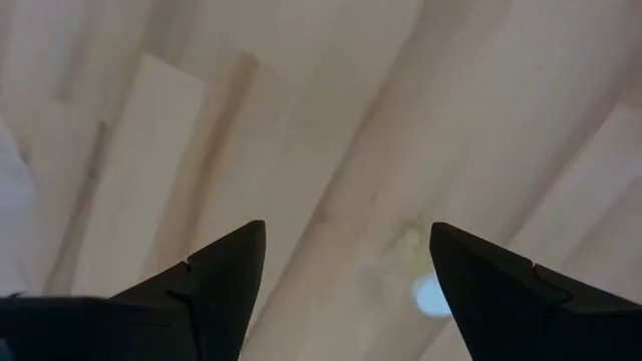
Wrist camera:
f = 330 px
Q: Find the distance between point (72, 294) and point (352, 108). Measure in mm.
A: I'd say 244 millimeters.
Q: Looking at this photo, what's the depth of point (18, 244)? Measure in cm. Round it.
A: Close to 22 centimeters.
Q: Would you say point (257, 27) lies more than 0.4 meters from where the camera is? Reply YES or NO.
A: NO.
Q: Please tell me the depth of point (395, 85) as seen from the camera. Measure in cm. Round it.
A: Maybe 20 centimeters.
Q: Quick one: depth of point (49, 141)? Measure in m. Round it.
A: The camera is 0.20 meters from point (49, 141).
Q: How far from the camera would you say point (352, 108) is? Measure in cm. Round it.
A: 20 centimeters, roughly.
